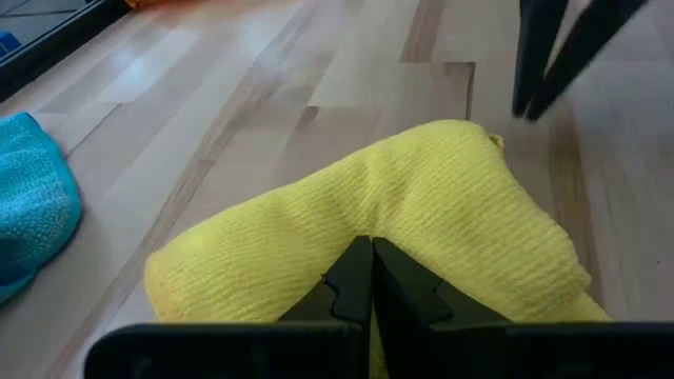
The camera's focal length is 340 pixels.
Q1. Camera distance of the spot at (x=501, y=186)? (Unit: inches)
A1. approximately 3.7 inches

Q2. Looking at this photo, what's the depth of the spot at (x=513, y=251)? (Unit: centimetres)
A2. approximately 8.7 centimetres

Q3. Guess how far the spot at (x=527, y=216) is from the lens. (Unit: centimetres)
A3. approximately 9.0 centimetres

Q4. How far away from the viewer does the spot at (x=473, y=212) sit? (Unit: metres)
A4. approximately 0.094 metres

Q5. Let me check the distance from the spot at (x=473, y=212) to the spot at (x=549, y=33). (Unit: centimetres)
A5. approximately 7.3 centimetres

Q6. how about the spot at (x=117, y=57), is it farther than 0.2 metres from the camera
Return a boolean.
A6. true

